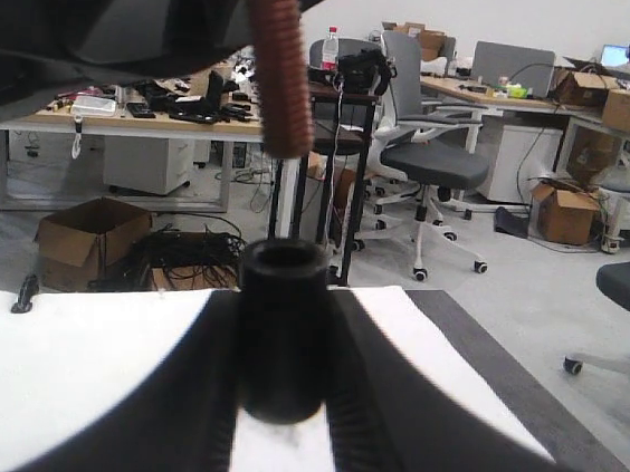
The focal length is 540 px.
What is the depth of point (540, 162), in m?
3.418
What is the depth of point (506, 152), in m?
3.426
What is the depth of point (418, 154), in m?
2.671
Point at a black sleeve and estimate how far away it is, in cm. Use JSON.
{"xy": [282, 327], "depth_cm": 10.3}
